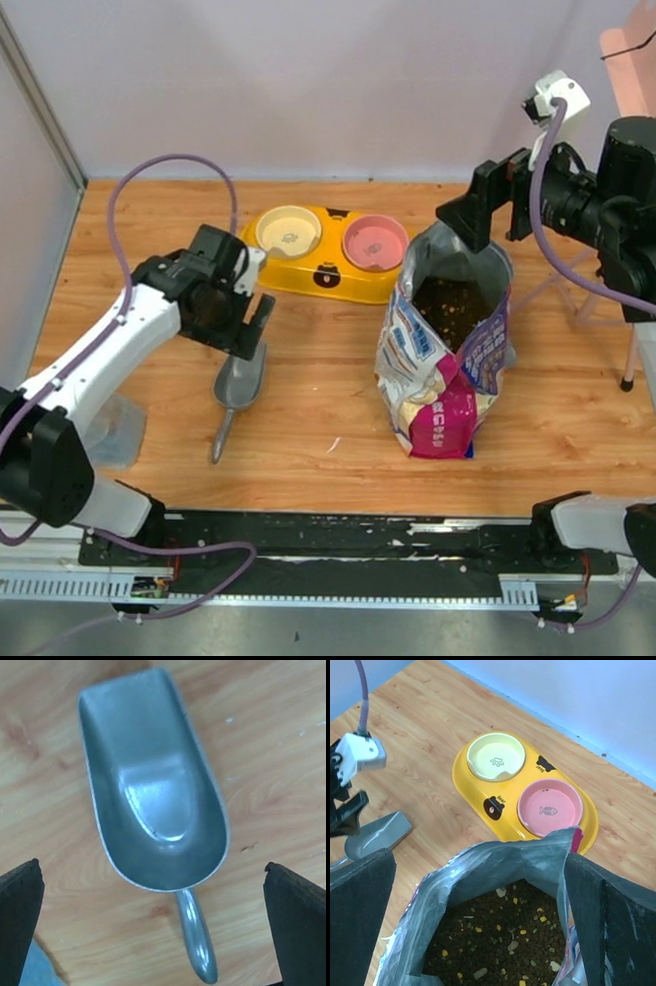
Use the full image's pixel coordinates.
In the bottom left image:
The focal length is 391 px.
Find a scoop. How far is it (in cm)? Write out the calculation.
Pixel: (153, 780)
Edge pixels: (104, 848), (225, 812)
Size in the image = √((225 - 104)² + (848 - 812)²) = 126 px
Physical size ≈ 8.1 cm
Depth = focal length · physical size / size in the image = 391 · 8.1 / 126 = 25.1 cm
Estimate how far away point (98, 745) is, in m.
0.24
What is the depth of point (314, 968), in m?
0.10
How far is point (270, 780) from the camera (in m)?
0.27
